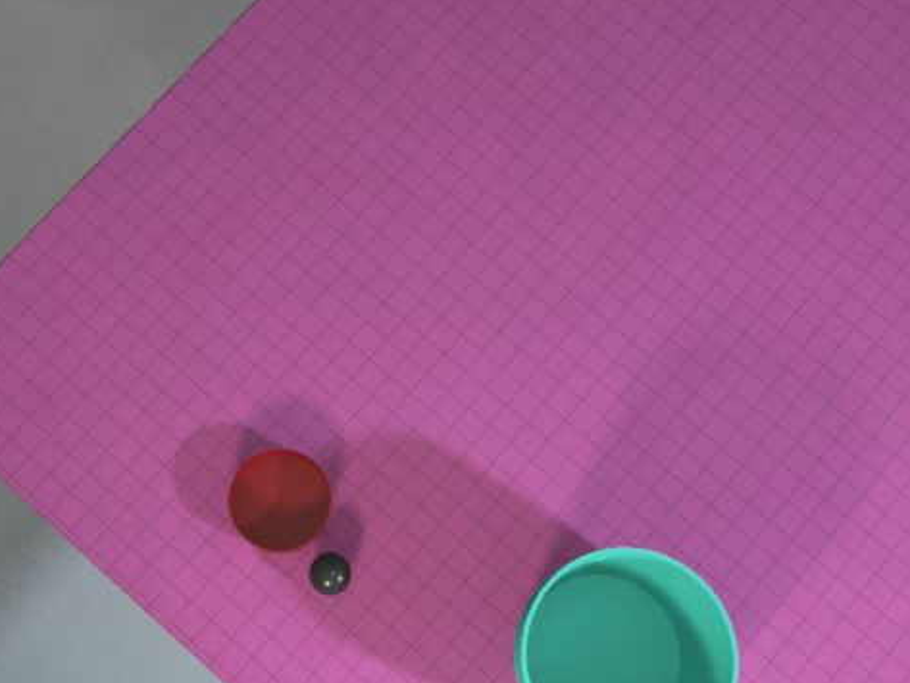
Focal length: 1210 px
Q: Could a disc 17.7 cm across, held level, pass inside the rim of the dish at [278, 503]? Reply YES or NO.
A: NO
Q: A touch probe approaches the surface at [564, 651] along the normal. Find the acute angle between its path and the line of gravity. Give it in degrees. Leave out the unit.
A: 0
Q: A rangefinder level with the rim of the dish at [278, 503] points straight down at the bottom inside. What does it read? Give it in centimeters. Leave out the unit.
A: 2.4
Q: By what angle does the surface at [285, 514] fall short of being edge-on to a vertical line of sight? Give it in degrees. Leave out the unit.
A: 90
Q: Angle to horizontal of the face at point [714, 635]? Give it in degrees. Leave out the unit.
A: 87
